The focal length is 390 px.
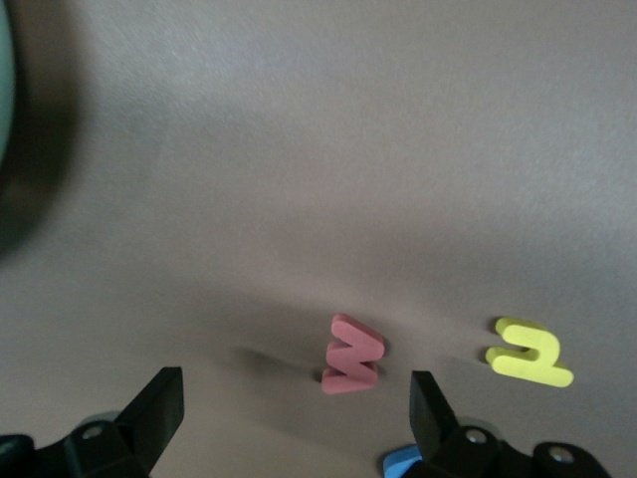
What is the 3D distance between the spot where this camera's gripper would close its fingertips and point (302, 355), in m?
0.017

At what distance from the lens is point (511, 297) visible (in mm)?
162

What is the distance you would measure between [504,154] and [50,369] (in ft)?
0.764

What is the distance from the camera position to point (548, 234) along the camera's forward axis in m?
0.155

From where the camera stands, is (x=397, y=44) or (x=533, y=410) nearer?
(x=397, y=44)

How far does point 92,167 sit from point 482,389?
19.8cm

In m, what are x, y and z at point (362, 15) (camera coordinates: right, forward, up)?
(0.015, 0.144, 0.086)

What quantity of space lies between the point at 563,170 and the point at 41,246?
0.227 m

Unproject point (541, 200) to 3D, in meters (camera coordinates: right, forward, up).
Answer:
(0.088, 0.152, 0.017)

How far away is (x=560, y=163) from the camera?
149mm

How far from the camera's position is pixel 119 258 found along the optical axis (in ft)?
0.572

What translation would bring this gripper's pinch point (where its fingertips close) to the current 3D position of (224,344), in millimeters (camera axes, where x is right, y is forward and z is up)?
(-35, 15, 15)

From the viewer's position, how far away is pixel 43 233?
0.573ft

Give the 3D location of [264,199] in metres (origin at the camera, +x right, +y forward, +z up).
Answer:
(-0.024, 0.163, 0.018)

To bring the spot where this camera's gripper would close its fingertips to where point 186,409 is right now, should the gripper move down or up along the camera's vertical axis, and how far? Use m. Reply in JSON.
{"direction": "down", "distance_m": 0.020}

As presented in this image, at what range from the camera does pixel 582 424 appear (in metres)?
0.172

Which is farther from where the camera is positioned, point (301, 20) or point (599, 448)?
point (599, 448)

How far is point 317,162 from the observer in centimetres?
15.7

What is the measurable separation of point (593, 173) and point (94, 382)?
0.243 metres

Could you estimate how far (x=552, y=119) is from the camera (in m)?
0.146

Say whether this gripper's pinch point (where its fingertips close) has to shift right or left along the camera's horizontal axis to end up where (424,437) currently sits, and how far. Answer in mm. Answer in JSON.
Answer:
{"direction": "right", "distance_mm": 45}

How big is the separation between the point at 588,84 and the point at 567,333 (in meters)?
0.100

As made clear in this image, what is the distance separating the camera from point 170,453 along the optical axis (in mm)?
196

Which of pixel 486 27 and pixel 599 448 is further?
pixel 599 448

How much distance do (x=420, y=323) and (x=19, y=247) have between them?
0.612 ft
